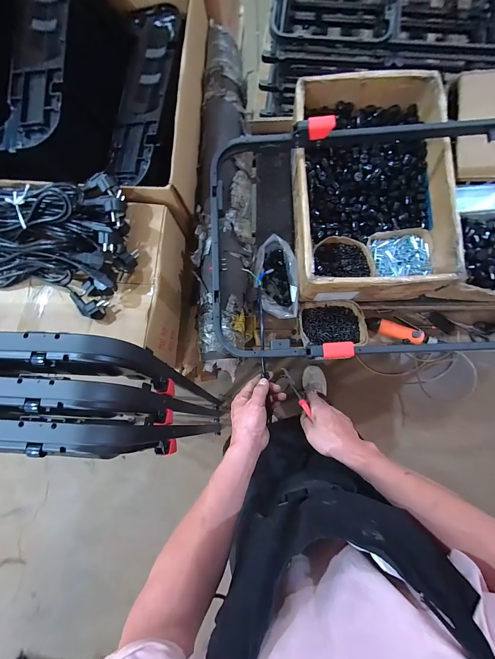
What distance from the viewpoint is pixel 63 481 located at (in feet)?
4.67

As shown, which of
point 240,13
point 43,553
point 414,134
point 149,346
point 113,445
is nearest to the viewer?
point 113,445

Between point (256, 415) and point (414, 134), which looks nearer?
point (256, 415)

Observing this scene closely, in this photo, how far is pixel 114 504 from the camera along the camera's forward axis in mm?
1460

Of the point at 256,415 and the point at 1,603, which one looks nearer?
the point at 256,415

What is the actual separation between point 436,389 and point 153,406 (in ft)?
4.63

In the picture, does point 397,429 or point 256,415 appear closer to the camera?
point 256,415

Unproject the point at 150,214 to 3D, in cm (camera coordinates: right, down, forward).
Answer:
(-20.1, -23.9, 57.6)

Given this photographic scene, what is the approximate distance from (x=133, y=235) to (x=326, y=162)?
55.2 centimetres

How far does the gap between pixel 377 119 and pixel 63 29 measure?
76.0 centimetres

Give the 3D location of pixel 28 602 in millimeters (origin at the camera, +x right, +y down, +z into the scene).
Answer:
(-1050, 1314, 1335)

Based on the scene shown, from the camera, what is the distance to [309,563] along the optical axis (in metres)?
0.31

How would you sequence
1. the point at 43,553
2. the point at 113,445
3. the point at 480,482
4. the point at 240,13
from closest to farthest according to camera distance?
the point at 113,445
the point at 240,13
the point at 480,482
the point at 43,553

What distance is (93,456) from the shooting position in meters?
0.44

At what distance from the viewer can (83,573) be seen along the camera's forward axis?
4.644ft

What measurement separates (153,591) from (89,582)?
1575 millimetres

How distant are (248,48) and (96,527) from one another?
2.85m

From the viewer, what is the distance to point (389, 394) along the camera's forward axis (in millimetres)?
1347

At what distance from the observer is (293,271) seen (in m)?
0.72

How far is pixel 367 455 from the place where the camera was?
0.46 meters

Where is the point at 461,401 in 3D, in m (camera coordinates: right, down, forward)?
(1.009, 0.339, 1.314)

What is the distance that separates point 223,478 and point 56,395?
288mm

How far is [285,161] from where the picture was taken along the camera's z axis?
0.86 metres
